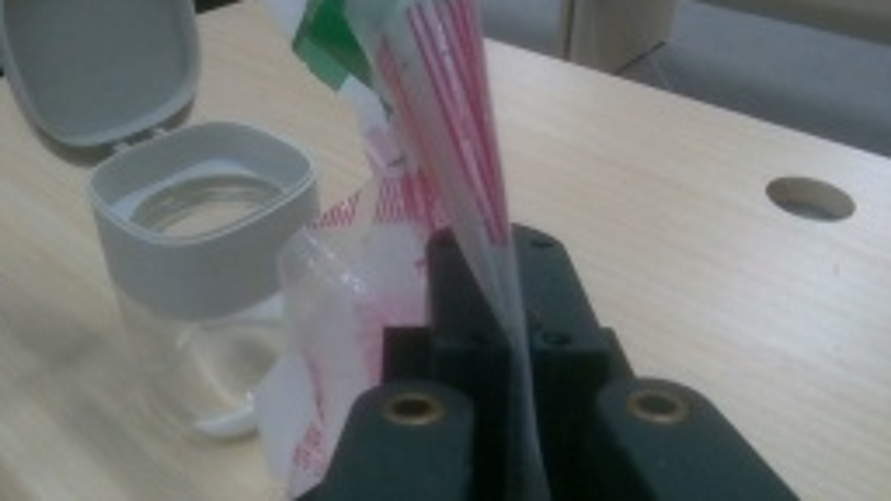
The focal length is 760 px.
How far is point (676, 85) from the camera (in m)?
2.226
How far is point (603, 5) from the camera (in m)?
2.057
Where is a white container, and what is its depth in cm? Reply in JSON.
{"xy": [200, 186], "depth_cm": 31.0}
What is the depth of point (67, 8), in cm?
26.6
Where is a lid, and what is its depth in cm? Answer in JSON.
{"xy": [92, 19], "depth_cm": 27.5}
